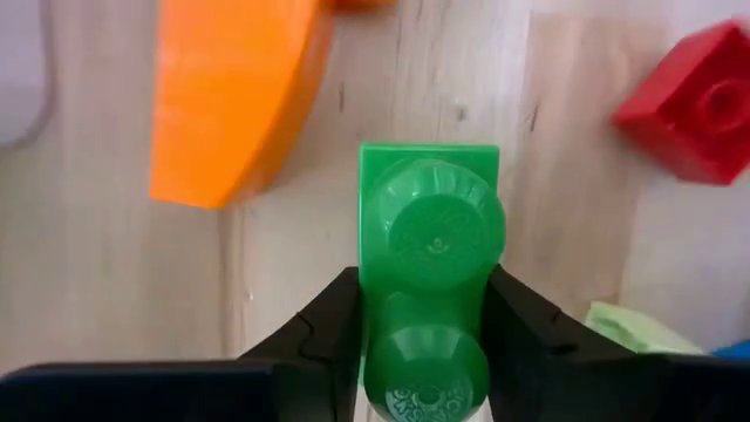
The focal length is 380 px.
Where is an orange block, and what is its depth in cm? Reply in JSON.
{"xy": [243, 47], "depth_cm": 9.5}
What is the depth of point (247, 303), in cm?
13.9
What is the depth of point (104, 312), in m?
0.141
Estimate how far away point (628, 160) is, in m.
0.127
